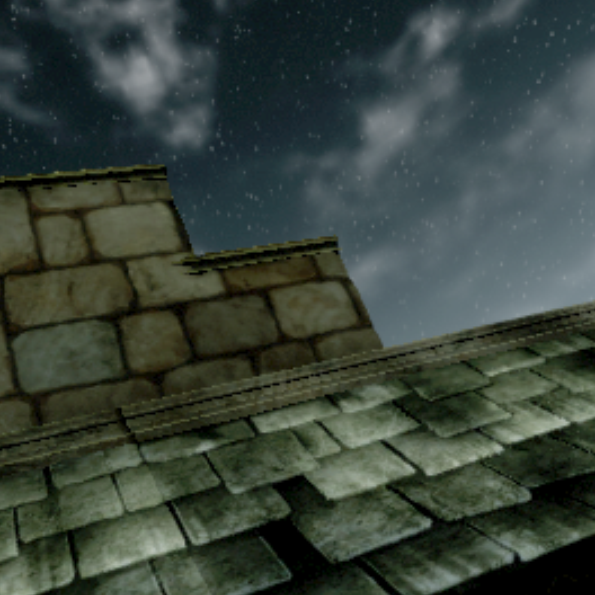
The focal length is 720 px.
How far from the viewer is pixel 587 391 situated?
11.9 feet

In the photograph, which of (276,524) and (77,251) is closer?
(276,524)

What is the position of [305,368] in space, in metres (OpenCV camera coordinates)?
(0.06, 0.42, 4.14)

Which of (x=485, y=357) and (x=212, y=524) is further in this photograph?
(x=485, y=357)

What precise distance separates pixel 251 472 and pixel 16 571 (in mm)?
955

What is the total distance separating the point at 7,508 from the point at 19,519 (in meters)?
0.11

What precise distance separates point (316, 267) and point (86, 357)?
1.53 m

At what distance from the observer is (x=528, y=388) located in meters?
3.69

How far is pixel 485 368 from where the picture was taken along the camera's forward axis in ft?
12.9

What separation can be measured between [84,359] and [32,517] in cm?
124

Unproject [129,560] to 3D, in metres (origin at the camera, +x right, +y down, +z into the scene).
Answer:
(-0.59, 0.95, 2.61)

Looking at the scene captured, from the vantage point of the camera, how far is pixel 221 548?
261 cm

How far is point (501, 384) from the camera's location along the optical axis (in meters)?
3.77

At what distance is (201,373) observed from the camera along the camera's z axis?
13.5 ft

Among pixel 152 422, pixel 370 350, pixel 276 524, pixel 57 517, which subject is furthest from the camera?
pixel 370 350

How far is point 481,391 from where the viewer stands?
12.2 ft

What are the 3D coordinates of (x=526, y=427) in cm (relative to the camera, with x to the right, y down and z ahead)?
(110, 63, 329)

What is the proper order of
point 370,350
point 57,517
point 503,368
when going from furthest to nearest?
point 370,350, point 503,368, point 57,517

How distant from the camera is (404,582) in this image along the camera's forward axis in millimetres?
2226

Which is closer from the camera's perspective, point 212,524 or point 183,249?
point 212,524

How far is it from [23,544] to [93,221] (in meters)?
2.31

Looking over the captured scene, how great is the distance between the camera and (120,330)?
4.21 metres

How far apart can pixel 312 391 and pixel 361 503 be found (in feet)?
3.42
